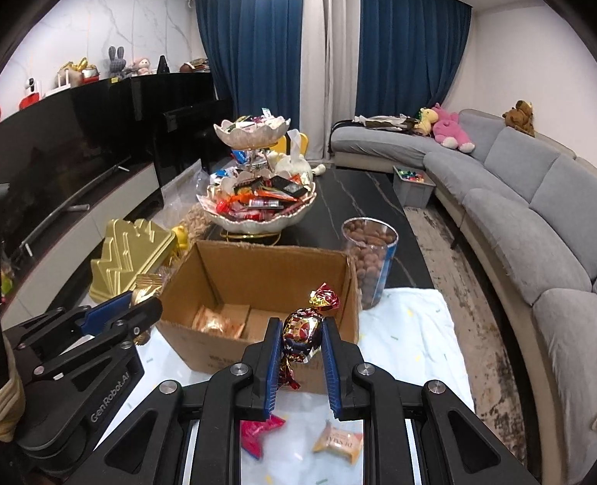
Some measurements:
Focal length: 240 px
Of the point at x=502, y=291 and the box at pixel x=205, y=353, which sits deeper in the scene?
The point at x=502, y=291.
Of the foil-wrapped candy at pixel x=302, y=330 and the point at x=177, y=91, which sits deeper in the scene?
The point at x=177, y=91.
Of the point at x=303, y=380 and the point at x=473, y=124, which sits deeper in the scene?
The point at x=473, y=124.
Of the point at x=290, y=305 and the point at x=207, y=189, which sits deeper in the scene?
The point at x=207, y=189.
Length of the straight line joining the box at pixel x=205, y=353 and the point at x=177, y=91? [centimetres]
230.0 cm.
